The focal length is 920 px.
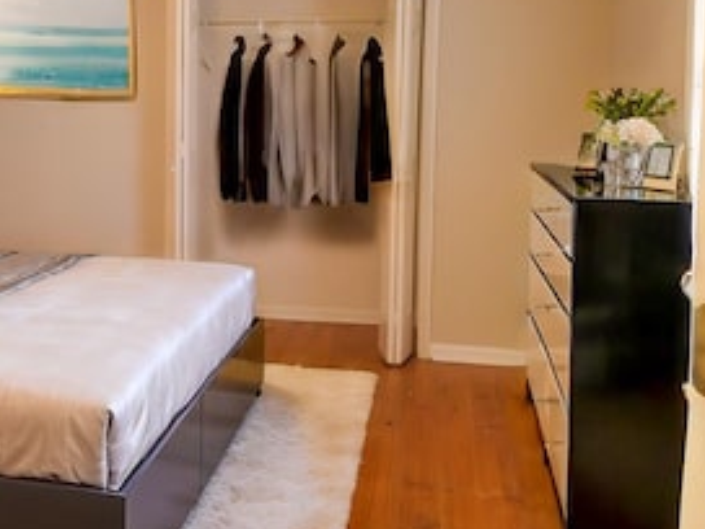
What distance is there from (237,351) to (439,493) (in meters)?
0.90

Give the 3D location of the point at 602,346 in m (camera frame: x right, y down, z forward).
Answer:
(0.63, 0.21, 2.56)

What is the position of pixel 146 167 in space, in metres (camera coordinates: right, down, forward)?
(-1.16, -0.55, 5.10)

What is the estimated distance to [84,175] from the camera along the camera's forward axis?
5129mm

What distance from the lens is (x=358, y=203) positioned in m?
5.17

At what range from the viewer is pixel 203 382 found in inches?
120

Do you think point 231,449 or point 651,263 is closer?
point 651,263

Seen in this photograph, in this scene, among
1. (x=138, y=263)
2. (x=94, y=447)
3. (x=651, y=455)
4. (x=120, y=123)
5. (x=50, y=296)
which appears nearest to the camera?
(x=94, y=447)

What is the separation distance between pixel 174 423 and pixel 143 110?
9.31 ft

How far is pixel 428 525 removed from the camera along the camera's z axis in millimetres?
2986

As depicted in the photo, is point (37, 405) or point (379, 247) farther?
point (379, 247)

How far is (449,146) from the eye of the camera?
16.0ft

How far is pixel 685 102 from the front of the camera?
3.25m

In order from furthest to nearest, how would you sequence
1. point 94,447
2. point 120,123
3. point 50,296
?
point 120,123 > point 50,296 > point 94,447

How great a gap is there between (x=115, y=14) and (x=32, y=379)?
128 inches

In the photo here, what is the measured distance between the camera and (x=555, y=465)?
3131 mm

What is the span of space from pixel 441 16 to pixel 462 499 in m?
2.54

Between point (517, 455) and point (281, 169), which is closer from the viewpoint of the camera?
point (517, 455)

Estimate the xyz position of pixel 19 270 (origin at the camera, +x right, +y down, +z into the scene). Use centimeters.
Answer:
(-133, 3, 356)

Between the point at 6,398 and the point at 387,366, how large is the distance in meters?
2.76

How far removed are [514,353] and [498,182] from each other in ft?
2.89

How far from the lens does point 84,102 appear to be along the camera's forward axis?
5066 mm

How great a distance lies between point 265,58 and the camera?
16.6 feet
